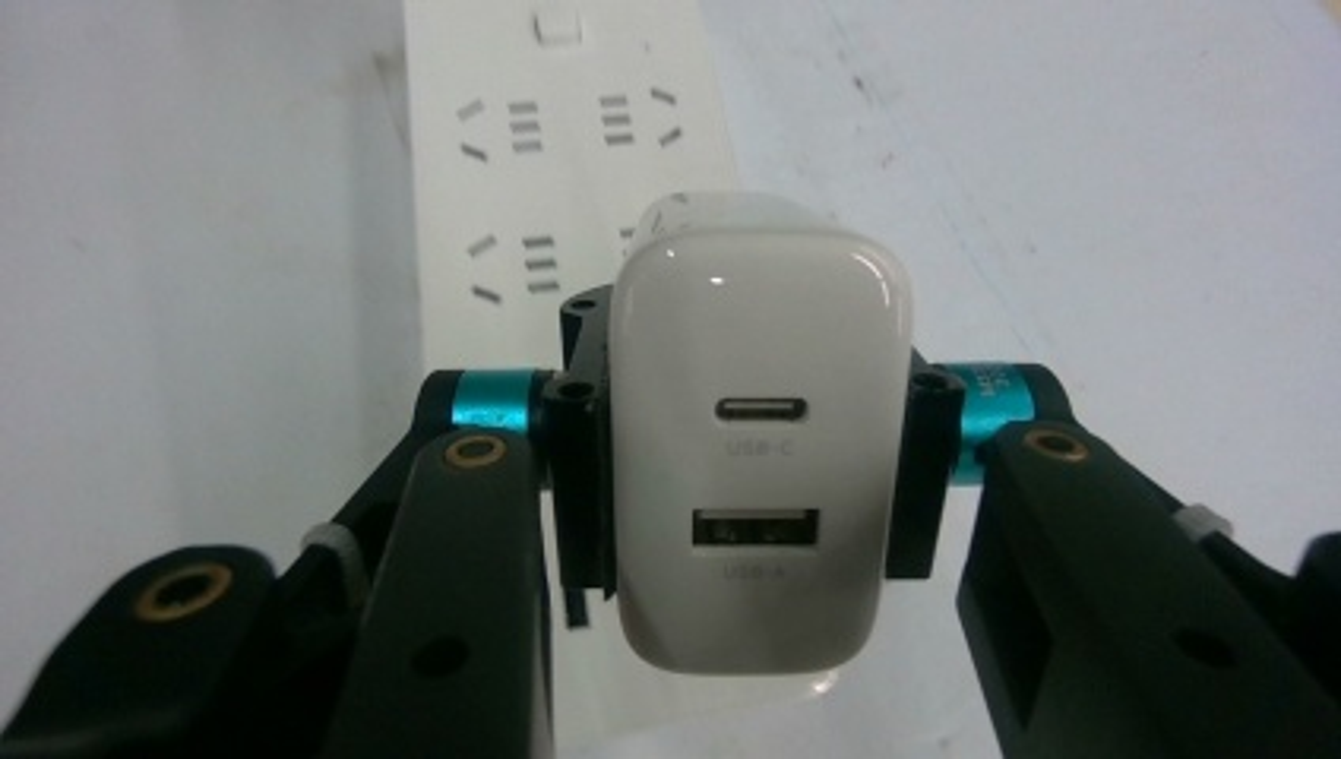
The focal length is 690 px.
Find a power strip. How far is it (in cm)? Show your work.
Pixel: (564, 102)
Endpoints: (414, 186), (733, 170)
Size in pixels = sqrt((733 - 414)^2 + (186 - 170)^2) = 319 px
Actual size ≈ 8.5 cm
Distance from the camera = focal length * actual size / size in pixels = 690 * 8.5 / 319 = 18.4 cm
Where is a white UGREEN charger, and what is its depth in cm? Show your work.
Pixel: (760, 311)
Endpoints: (611, 433), (899, 433)
Size in pixels = 899 - 611 = 288 px
Actual size ≈ 3.4 cm
Distance from the camera = focal length * actual size / size in pixels = 690 * 3.4 / 288 = 8.1 cm
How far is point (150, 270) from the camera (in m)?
0.20
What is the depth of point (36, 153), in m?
0.20
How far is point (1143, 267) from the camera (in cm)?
22.9
